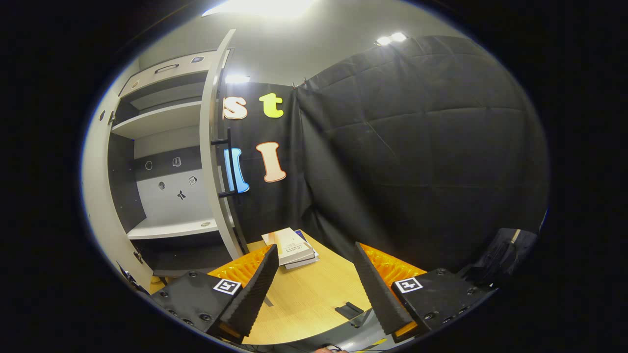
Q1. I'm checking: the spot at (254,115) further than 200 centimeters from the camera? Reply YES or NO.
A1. NO

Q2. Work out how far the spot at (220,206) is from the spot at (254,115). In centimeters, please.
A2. 103.0 centimeters

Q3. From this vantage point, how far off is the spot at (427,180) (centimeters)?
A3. 55.4 centimeters

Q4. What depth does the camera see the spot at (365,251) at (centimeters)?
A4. 12.4 centimeters

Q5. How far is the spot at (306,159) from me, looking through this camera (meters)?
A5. 1.167 meters

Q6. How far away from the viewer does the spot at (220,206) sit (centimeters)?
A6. 20.7 centimeters

